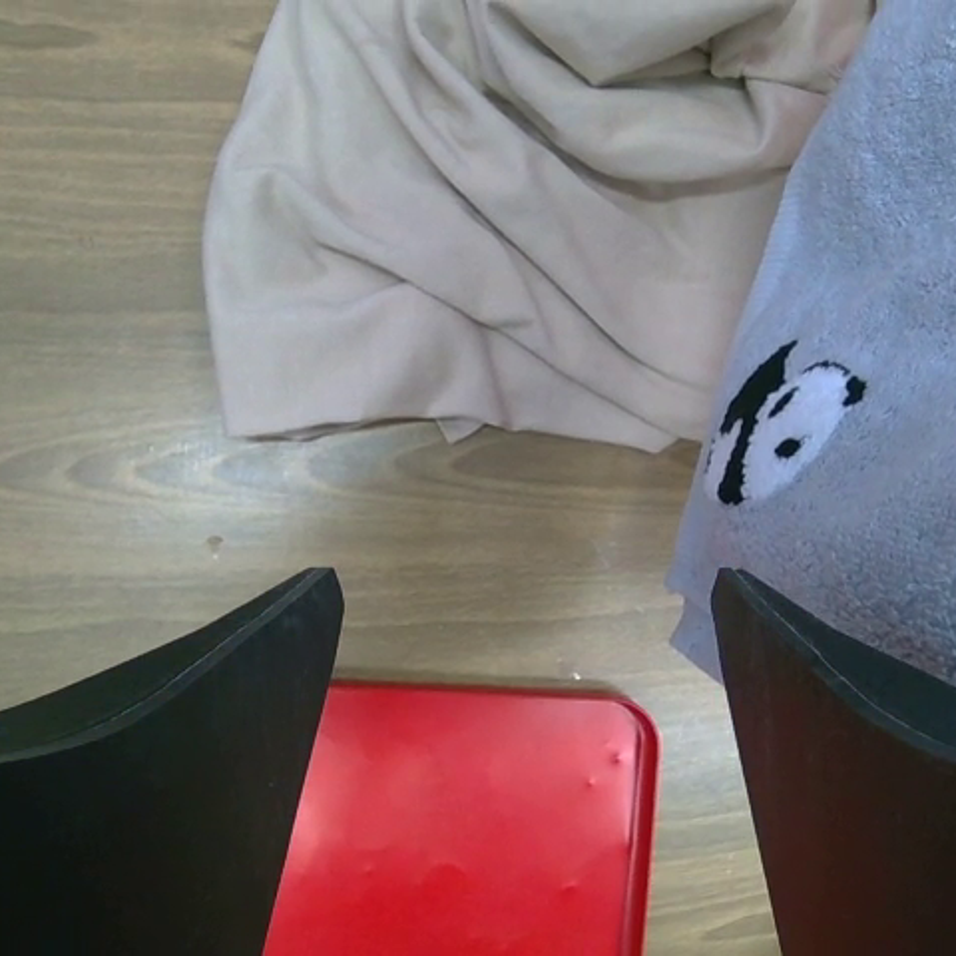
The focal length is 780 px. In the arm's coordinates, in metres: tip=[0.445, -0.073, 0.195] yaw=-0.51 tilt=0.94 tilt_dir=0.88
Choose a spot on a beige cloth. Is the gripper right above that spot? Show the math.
Beige cloth: at (492, 210)
Where the gripper would land: (439, 551)
Error right in the picture ≈ 0.016 m
Error up in the picture ≈ 0.129 m
Picture right, in the arm's axes = (cos(yaw), sin(yaw)) = (cos(-0.51), sin(-0.51)) = (0.873, -0.488)
Picture up, in the arm's axes = (-sin(yaw), cos(yaw)) = (0.488, 0.873)
Move = error right × picture right + error up × picture up = 0.016 × (0.873, -0.488) + 0.129 × (0.488, 0.873) = (0.077, 0.105) m
New position = tip + move = (0.445, -0.073) + (0.077, 0.105) = (0.522, 0.032) m
Distance to move = √(0.077² + 0.105²) = 0.130 m
Lined up (within 0.02 m)? 0.130 ≥ 0.02, so no
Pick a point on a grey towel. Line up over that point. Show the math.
Grey towel: at (947, 457)
Where the gripper would land: (439, 551)
Error right in the picture ≈ 0.066 m
Error up in the picture ≈ 0.023 m
Picture right, in the arm's axes = (cos(yaw), sin(yaw)) = (cos(-0.51), sin(-0.51)) = (0.873, -0.488)
Picture up, in the arm's axes = (-sin(yaw), cos(yaw)) = (0.488, 0.873)
Move = error right × picture right + error up × picture up = 0.066 × (0.873, -0.488) + 0.023 × (0.488, 0.873) = (0.069, -0.012) m
New position = tip + move = (0.445, -0.073) + (0.069, -0.012) = (0.514, -0.085) m
Distance to move = √(0.069² + (-0.012)²) = 0.070 m
Lined up before moving (within 0.02 m)? 0.070 ≥ 0.02, so no
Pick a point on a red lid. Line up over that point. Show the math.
Red lid: at (475, 821)
Where the gripper would land: (439, 551)
Error right in the picture ≈ 0.015 m
Error up in the picture ≈ -0.112 m
Picture right, in the arm's axes = (cos(yaw), sin(yaw)) = (cos(-0.51), sin(-0.51)) = (0.873, -0.488)
Picture up, in the arm's axes = (-sin(yaw), cos(yaw)) = (0.488, 0.873)
Move = error right × picture right + error up × picture up = 0.015 × (0.873, -0.488) + (-0.112) × (0.488, 0.873) = (-0.042, -0.105) m
New position = tip + move = (0.445, -0.073) + (-0.042, -0.105) = (0.403, -0.178) m
Distance to move = √((-0.042)² + (-0.105)²) = 0.113 m
Lined up before moving (within 0.02 m)? 0.113 ≥ 0.02, so no
